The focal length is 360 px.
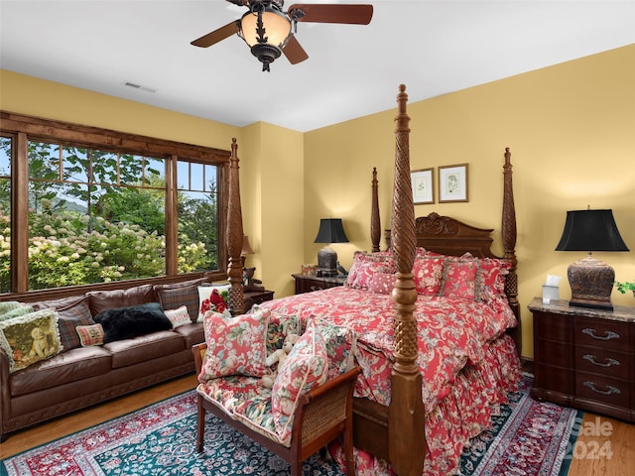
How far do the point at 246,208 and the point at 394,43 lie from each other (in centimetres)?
303

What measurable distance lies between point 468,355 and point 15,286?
399cm

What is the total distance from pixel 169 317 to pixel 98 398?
94 cm

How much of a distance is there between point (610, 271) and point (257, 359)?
107 inches

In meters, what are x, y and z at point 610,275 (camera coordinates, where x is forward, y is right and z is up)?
(2.73, 2.24, -0.28)

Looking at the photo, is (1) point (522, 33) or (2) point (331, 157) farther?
(2) point (331, 157)

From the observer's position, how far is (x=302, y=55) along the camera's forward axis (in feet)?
7.71

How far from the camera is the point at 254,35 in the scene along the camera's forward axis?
1.89 metres

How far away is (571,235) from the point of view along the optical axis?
2781 mm

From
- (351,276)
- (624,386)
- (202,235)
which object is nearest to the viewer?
(624,386)

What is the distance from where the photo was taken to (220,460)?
7.38 ft

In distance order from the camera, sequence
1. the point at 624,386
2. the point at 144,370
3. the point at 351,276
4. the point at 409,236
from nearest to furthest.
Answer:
1. the point at 409,236
2. the point at 624,386
3. the point at 144,370
4. the point at 351,276

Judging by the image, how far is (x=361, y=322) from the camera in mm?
2424

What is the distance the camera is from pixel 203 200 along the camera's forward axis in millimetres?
4879

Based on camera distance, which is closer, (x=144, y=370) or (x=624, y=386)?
(x=624, y=386)

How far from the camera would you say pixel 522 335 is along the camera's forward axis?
3463mm

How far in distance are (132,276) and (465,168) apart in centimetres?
394

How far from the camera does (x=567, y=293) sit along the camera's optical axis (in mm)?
3209

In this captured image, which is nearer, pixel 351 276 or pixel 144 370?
pixel 144 370

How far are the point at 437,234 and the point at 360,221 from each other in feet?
3.76

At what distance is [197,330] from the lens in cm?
364

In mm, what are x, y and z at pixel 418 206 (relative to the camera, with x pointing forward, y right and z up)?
(4199, 1183, 367)

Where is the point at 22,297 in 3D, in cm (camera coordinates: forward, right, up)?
(337, -278, -56)
